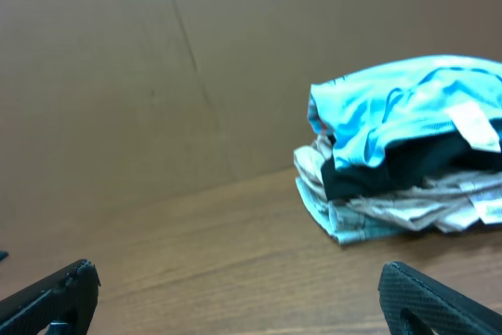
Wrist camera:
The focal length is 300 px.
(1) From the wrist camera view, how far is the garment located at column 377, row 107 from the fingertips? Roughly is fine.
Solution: Approximately 30 cm.
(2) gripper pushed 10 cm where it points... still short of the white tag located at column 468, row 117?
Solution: Yes.
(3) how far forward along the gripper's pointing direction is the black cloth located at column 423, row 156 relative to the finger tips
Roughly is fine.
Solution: Approximately 21 cm.
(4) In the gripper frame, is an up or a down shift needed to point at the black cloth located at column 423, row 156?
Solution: Down.
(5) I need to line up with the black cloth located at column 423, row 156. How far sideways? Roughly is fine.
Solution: 19 cm to the right.
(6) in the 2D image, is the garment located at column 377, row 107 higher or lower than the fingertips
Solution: Higher.
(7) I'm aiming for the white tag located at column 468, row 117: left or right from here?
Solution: Right.
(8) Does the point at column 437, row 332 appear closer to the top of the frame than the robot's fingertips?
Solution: No.
